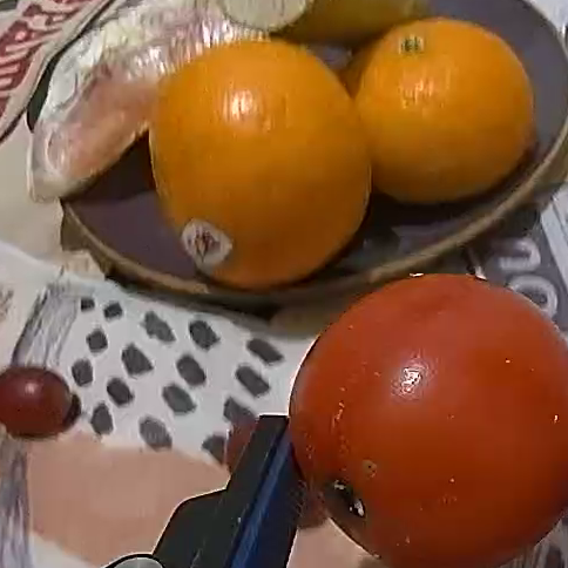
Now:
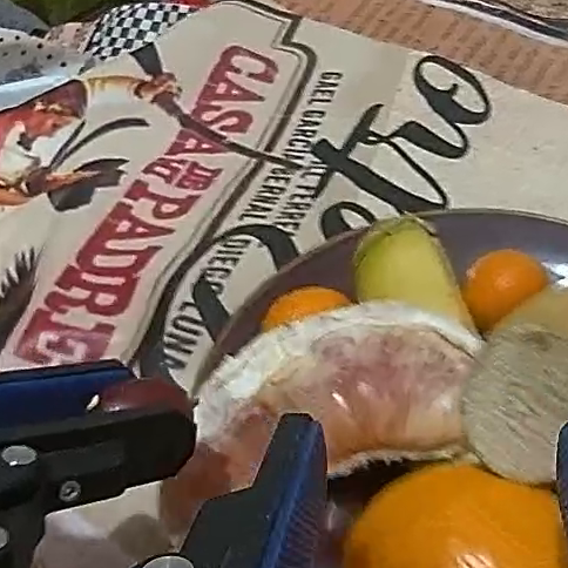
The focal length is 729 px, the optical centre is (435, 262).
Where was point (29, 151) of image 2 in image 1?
out of view
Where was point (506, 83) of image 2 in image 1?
out of view
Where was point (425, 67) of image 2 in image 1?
out of view
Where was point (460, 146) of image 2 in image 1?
out of view
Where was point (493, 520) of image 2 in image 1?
[247, 51]
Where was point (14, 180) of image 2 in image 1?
out of view
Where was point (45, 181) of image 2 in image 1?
out of view
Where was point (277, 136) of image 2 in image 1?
out of view
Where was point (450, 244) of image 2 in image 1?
out of view
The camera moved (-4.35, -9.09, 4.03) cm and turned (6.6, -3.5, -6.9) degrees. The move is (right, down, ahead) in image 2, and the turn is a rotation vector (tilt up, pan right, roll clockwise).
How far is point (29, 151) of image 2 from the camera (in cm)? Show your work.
Same point in image 1: out of view, so can't triangulate
Depth ≈ 34.4 cm
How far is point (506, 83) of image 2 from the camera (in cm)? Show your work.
Same point in image 1: out of view, so can't triangulate
Depth ≈ 42.5 cm
